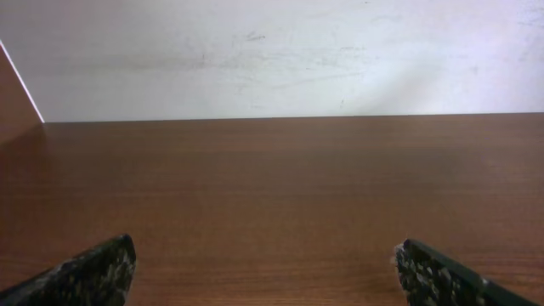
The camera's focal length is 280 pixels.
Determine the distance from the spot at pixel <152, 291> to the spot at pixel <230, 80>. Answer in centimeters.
Roughly 43.1 centimeters.
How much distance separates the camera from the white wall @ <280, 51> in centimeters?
Roughly 55.4 centimeters.
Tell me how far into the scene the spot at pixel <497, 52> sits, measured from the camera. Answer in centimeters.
Roughly 54.7 centimeters.
